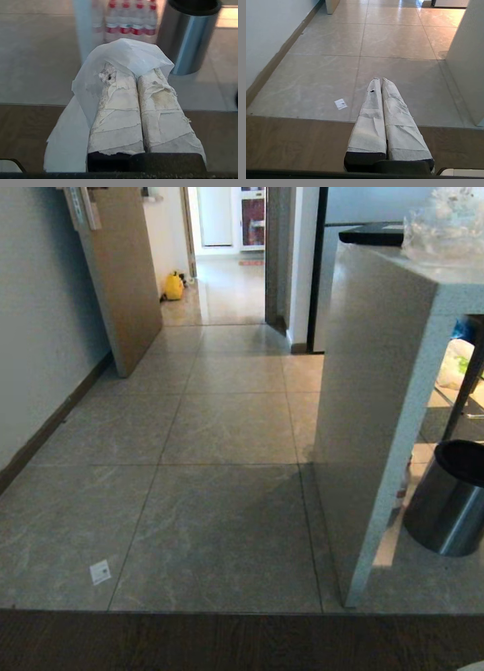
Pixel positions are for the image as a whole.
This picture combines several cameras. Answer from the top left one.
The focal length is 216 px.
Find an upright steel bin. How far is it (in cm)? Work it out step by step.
Position in the image: (187, 29)
Endpoints: (161, 22), (210, 39)
Apparent size = √((210 − 161)² + (39 − 22)²) = 52 px
Physical size ≈ 20.8 cm
Distance = focal length × physical size ÷ apparent size = 216 × 20.8 ÷ 52 = 86.4 cm
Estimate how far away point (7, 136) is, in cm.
79.3
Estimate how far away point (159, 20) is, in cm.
127.4
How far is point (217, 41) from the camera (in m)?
1.15
